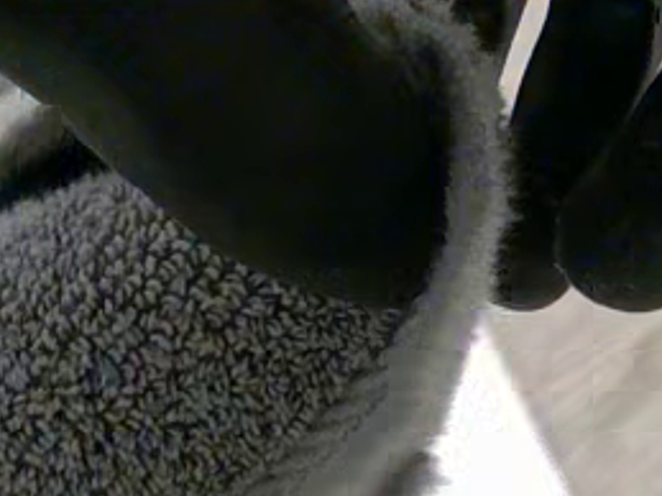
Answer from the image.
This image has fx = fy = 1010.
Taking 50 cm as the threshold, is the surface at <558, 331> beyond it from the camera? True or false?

True.

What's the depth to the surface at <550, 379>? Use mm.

Roughly 754 mm.

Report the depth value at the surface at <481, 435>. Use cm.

Roughly 70 cm.

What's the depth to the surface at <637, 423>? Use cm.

Roughly 70 cm.

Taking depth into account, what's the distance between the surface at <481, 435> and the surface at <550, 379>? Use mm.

Roughly 91 mm.

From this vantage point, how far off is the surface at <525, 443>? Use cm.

Roughly 73 cm.

